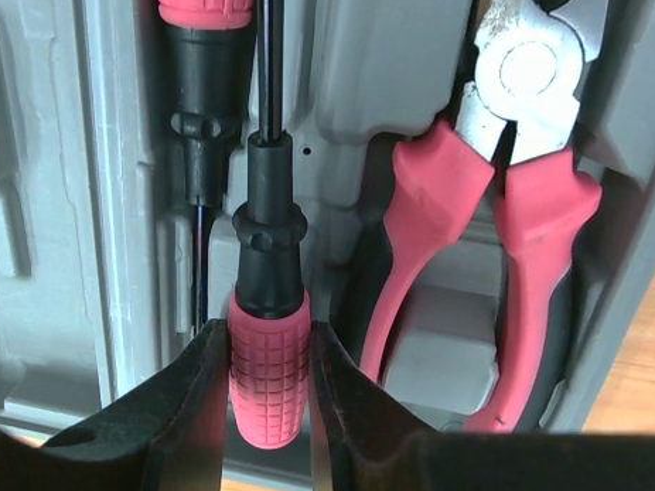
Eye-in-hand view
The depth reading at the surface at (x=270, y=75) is 0.10 m.
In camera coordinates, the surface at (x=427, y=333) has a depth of 0.14 m.
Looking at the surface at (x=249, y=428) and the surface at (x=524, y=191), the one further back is the surface at (x=249, y=428).
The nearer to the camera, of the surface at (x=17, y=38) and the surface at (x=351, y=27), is the surface at (x=351, y=27).
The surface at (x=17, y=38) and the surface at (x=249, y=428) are 0.12 m apart.
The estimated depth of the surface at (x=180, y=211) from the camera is 0.14 m.
